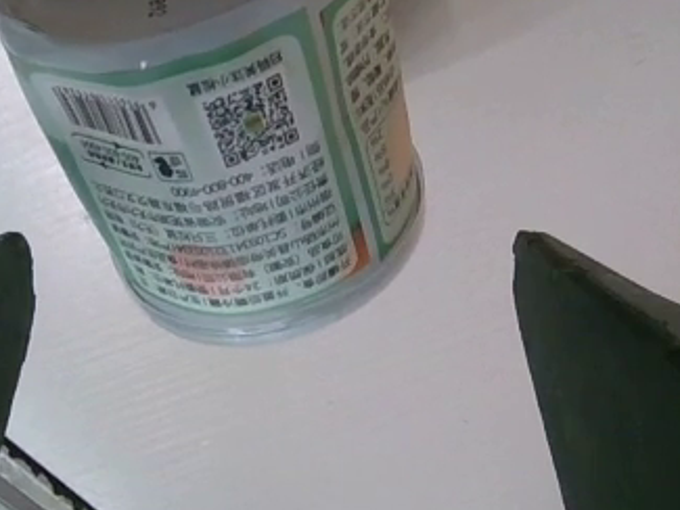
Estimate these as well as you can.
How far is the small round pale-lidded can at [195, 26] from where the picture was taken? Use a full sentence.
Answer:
The depth at the small round pale-lidded can at [195, 26] is 0.116 meters.
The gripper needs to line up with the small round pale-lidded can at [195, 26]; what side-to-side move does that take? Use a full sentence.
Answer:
Laterally, the small round pale-lidded can at [195, 26] lies away from the gripper tips by 0.010 meters left.
